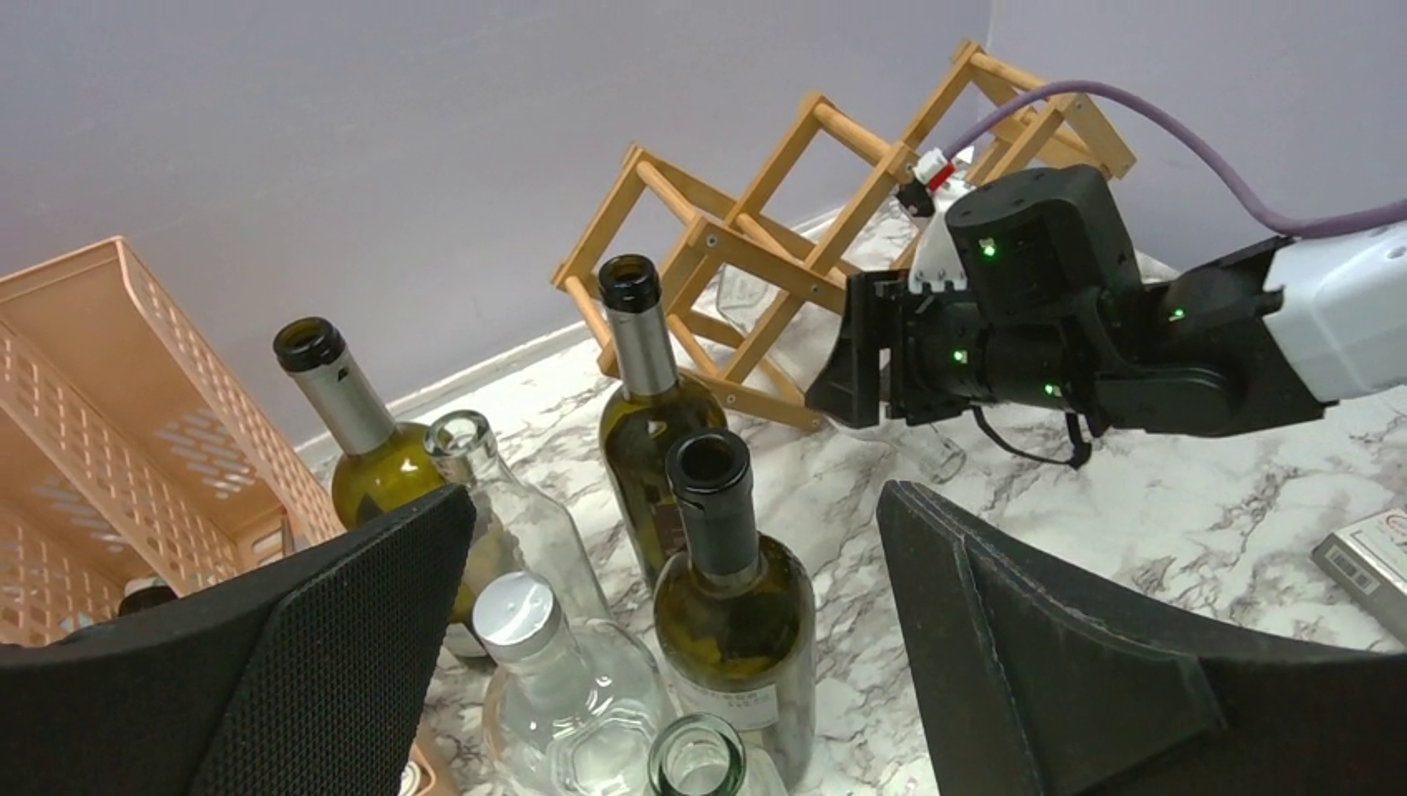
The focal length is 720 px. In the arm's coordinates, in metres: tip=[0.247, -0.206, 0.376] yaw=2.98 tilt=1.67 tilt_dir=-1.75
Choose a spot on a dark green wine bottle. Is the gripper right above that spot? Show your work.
Dark green wine bottle: pixel (661, 405)
Going straight down, the gripper lands at: (718, 709)
Error right in the image ≈ -0.030 m
Error up in the image ≈ 0.177 m
Image right, in the arm's axes = (cos(yaw), sin(yaw)) = (cos(2.98), sin(2.98)) = (-0.987, 0.161)
Image up, in the arm's axes = (-sin(yaw), cos(yaw)) = (-0.161, -0.987)
Move = error right * image right + error up * image up = -0.030 * (-0.987, 0.161) + 0.177 * (-0.161, -0.987) = (0.001, -0.180) m
New position = tip + move = (0.247, -0.206) + (0.001, -0.180) = (0.248, -0.386) m
Distance to move = sqrt(0.001^2 + (-0.180)^2) = 0.180 m
Lined up (within 0.02 m)? 0.180 >= 0.02, so no
